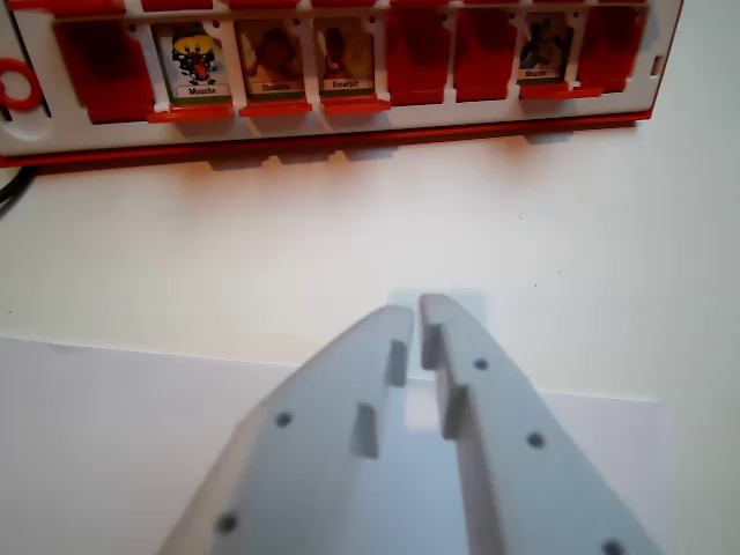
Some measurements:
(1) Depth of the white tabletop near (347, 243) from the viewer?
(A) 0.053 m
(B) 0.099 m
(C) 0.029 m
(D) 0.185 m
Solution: D
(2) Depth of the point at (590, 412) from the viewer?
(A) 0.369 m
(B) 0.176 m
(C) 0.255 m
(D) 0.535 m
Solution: B
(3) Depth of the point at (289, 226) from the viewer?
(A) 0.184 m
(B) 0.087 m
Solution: A
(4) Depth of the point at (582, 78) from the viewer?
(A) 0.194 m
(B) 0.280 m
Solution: A
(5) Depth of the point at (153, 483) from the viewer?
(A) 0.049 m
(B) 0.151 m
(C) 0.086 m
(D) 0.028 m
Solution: B
